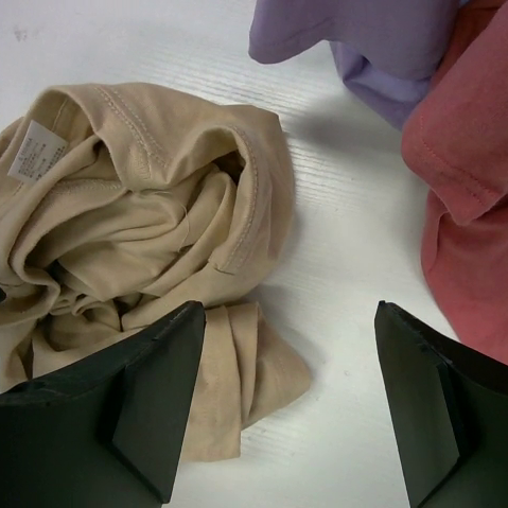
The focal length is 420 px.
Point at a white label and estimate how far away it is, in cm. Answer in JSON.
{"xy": [42, 147], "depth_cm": 21.5}
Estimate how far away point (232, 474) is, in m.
0.290
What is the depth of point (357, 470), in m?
0.280
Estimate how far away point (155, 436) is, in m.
0.100
